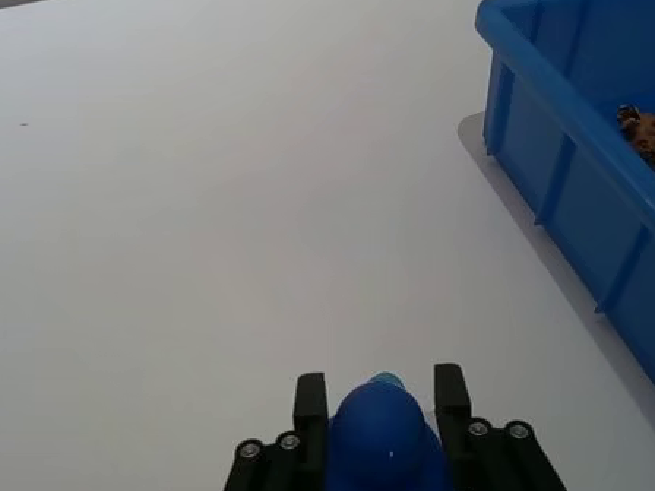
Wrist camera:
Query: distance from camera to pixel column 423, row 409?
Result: 0.206 m.
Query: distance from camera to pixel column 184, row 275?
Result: 0.241 m.
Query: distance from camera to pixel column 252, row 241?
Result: 0.250 m.
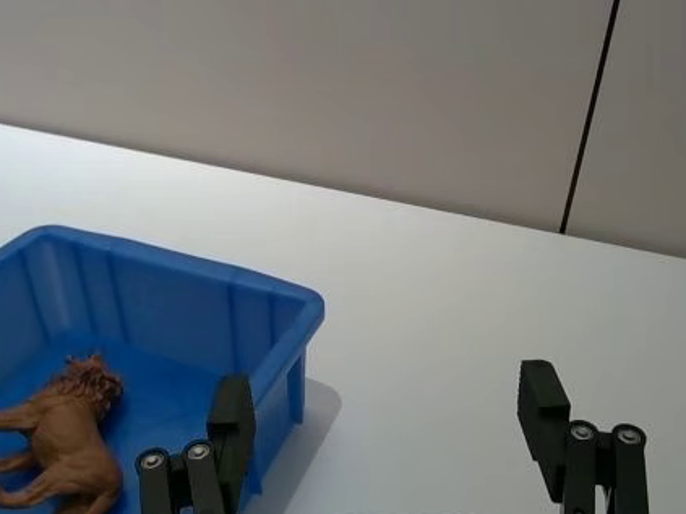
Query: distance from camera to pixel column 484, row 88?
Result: 0.478 m.
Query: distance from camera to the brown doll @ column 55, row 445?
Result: 0.297 m.
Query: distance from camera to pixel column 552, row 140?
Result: 0.481 m.
